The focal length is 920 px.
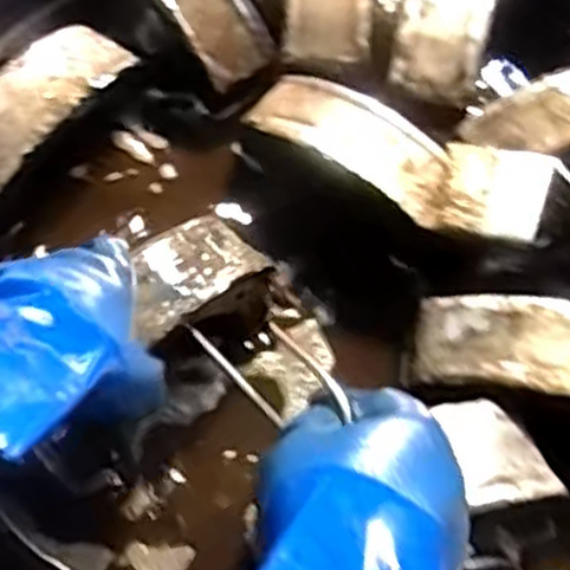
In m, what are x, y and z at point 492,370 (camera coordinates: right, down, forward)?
(0.120, 0.049, 0.537)

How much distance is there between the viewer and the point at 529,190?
1.920ft

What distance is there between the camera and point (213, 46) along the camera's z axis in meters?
0.66

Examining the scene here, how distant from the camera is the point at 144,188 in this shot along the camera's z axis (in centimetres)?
64.6

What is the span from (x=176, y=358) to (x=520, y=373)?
212mm

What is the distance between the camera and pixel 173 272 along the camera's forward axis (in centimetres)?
54.8

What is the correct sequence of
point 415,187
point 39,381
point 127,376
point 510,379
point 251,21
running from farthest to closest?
point 251,21, point 415,187, point 510,379, point 127,376, point 39,381

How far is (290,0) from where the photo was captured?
0.68 metres

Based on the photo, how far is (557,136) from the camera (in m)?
0.63

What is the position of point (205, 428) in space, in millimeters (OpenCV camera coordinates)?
(-50, 90, 575)

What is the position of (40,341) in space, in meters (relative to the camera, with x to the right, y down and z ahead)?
(-0.114, 0.026, 0.423)

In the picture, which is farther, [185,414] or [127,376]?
[185,414]

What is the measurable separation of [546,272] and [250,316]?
0.19 meters

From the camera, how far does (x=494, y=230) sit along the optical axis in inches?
22.80

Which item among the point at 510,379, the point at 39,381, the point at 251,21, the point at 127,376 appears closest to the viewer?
the point at 39,381

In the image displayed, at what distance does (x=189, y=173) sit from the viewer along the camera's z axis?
25.99 inches

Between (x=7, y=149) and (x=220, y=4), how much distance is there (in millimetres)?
196

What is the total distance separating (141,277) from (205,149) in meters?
0.16

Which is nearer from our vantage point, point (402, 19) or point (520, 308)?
point (520, 308)

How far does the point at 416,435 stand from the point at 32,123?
352mm

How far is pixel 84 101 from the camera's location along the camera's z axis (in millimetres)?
619

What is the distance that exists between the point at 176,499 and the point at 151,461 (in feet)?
0.09
